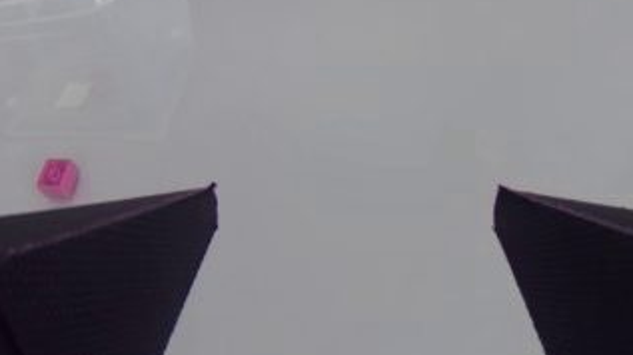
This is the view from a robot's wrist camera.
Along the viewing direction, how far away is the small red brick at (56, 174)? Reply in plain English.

Estimated at 14.7 inches.

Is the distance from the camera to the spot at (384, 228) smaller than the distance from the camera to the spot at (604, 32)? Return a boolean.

true

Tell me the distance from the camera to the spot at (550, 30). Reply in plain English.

I'd say 17.4 inches.

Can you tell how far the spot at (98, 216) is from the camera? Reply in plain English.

The camera is 2.7 inches from the spot at (98, 216).

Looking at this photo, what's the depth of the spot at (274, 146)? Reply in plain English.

Around 15.5 inches.

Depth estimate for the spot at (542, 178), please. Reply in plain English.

Its depth is about 13.4 inches.

